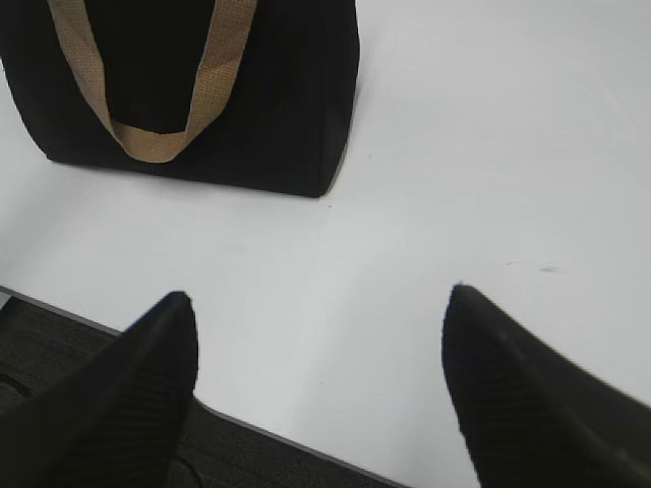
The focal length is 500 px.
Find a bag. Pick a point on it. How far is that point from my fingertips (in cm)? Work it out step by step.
Where the fingertips would meet: at (322, 330), depth: about 12.1 cm
Bag: at (231, 92), depth: about 35.1 cm
Ahead = object depth - fingertip depth = 35.1 - 12.1 = 23.0 cm
Right of the fingertips: about -6.6 cm
Down from the fingertips: about -11.9 cm
Total distance = sqrt(ahead^2 + right^2 + down^2) = sqrt(23.0^2 + (-6.6)^2 + (-11.9)^2) = 26.7 cm
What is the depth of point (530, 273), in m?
0.38
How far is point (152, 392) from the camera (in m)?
0.09
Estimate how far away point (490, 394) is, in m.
0.10
